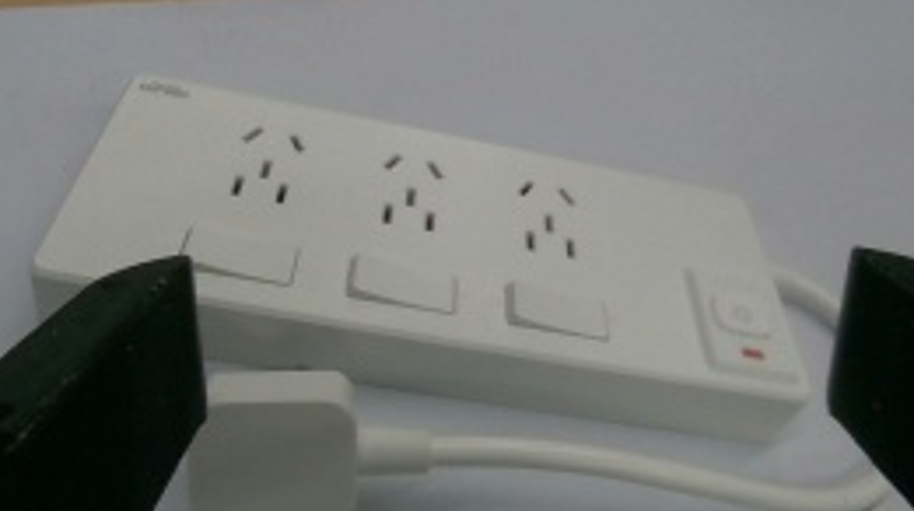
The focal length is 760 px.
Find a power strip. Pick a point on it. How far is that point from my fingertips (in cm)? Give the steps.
Where the fingertips would meet: at (503, 295), depth ≈ 11.4 cm
Power strip: at (449, 267), depth ≈ 21.5 cm
Ahead = object depth - fingertip depth = 21.5 - 11.4 = 10.1 cm
Right of the fingertips ≈ -0.6 cm
Down from the fingertips ≈ -0.1 cm
Distance = √(ahead² + right² + down²) = √(10.1² + (-0.6)² + (-0.1)²) = 10.1 cm
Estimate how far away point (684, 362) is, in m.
0.21
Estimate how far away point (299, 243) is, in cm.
20.8
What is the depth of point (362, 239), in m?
0.21
